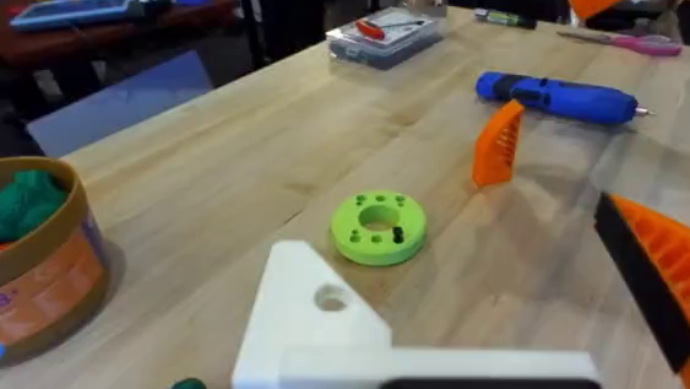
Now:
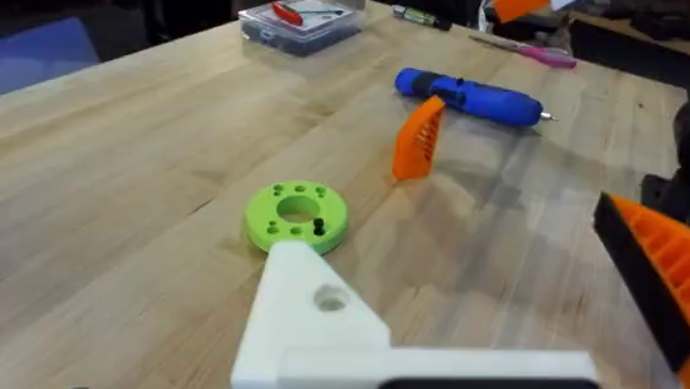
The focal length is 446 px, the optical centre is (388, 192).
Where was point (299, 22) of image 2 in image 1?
[381, 37]
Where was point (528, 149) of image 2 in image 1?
[622, 148]
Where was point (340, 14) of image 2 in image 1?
[421, 24]
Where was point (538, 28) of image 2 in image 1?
[639, 15]
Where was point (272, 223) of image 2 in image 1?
[355, 232]
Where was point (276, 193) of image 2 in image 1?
[358, 203]
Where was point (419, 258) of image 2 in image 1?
[499, 265]
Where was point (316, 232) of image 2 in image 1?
[396, 240]
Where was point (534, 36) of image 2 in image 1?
[635, 23]
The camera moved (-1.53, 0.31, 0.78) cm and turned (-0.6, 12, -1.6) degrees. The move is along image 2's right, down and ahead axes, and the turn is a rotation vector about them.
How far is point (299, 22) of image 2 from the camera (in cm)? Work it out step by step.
Match in image 1: (381, 37)
Lens distortion: small
Corrected for the turn = (381, 37) rotated by (0.6, -12, 1.6) degrees = (290, 26)
Disparity in x = 290 - 299 = -9 px, too small to triangulate
Estimated depth: about 71.7 cm
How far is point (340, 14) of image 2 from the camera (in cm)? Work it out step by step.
Match in image 1: (421, 24)
Lens distortion: small
Corrected for the turn = (421, 24) rotated by (0.6, -12, 1.6) degrees = (332, 17)
Disparity in x = 332 - 340 = -8 px, too small to triangulate
Estimated depth: about 79.2 cm
